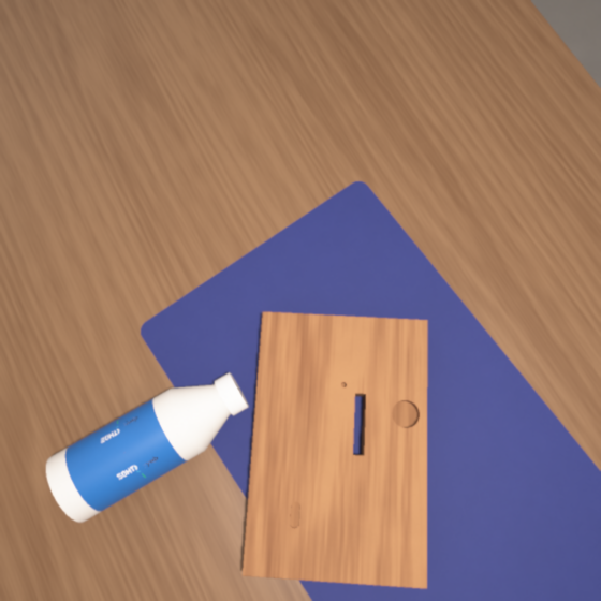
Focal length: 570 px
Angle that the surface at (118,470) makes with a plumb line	66 degrees
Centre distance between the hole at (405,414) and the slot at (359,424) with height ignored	3.6 cm
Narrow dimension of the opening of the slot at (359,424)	0.8 cm
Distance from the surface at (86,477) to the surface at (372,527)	20.5 cm
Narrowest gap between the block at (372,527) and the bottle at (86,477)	0.5 cm
